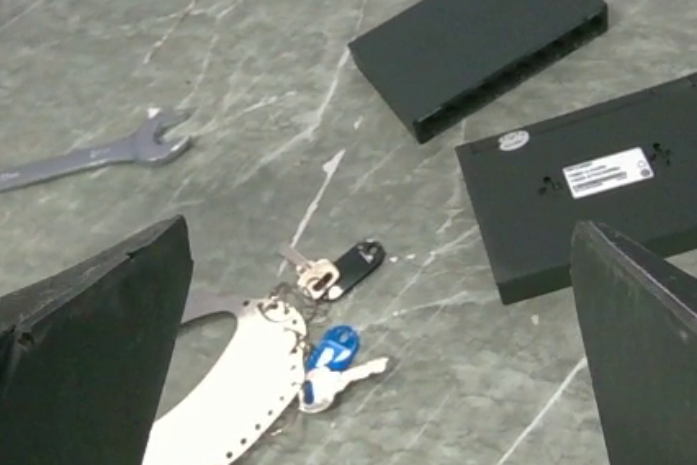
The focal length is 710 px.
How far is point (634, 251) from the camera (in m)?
0.118
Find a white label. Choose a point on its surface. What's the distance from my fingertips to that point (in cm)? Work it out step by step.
Where the fingertips would meet: pixel (381, 238), depth ≈ 14.9 cm
White label: pixel (614, 169), depth ≈ 40.3 cm
Forward = object depth − fingertip depth = 40.3 − 14.9 = 25.4 cm
Right of the fingertips ≈ 12.2 cm
Down from the fingertips ≈ -0.7 cm
Total distance = √(forward² + right² + down²) = √(25.4² + 12.2² + (-0.7)²) = 28.2 cm
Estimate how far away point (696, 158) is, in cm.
39.4
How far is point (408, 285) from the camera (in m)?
0.418
